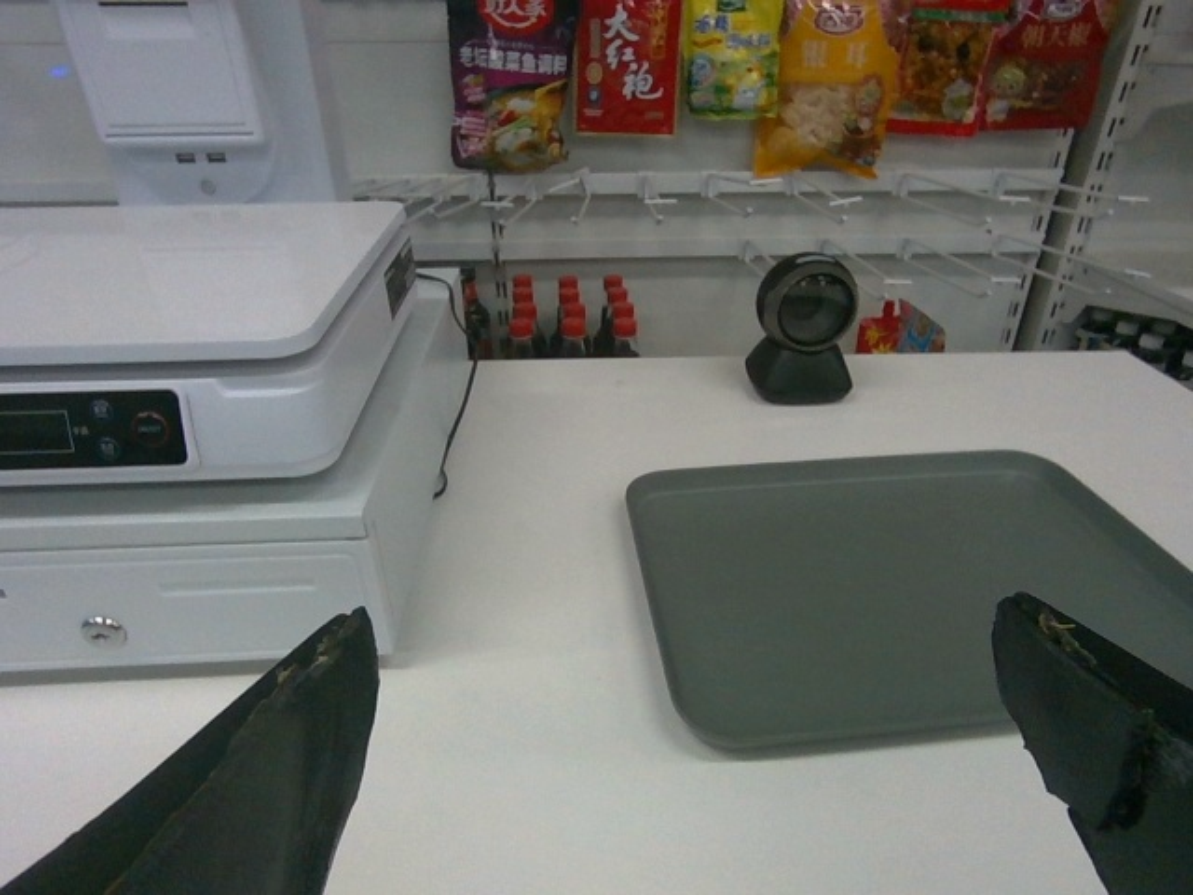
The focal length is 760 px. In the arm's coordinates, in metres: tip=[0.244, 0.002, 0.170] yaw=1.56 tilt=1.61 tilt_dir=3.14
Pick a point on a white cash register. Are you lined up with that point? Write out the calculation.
White cash register: at (185, 394)
Spot straight below the gripper: below the image
Offset right in the image ≈ -0.201 m
Offset up in the image ≈ 0.235 m
Image right, in the arm's axes = (cos(yaw), sin(yaw)) = (cos(1.56), sin(1.56)) = (0.011, 1.000)
Image up, in the arm's axes = (-sin(yaw), cos(yaw)) = (-1.000, 0.011)
Move = offset right × image right + offset up × image up = -0.201 × (0.011, 1.000) + 0.235 × (-1.000, 0.011) = (-0.237, -0.198) m
Goal = tip + move = (0.244, 0.002) + (-0.237, -0.198) = (0.007, -0.196) m
Length of the move = √((-0.237)² + (-0.198)²) = 0.309 m
Lined up (within 0.02 m)? 0.309 ≥ 0.02, so no
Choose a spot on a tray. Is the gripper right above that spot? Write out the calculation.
Tray: at (875, 590)
Spot straight below the gripper: below the image
Offset right in the image ≈ 0.160 m
Offset up in the image ≈ 0.307 m
Image right, in the arm's axes = (cos(yaw), sin(yaw)) = (cos(1.56), sin(1.56)) = (0.011, 1.000)
Image up, in the arm's axes = (-sin(yaw), cos(yaw)) = (-1.000, 0.011)
Move = offset right × image right + offset up × image up = 0.160 × (0.011, 1.000) + 0.307 × (-1.000, 0.011) = (-0.305, 0.163) m
Goal = tip + move = (0.244, 0.002) + (-0.305, 0.163) = (-0.061, 0.165) m
Length of the move = √((-0.305)² + 0.163²) = 0.346 m
Lined up (within 0.02 m)? 0.346 ≥ 0.02, so no
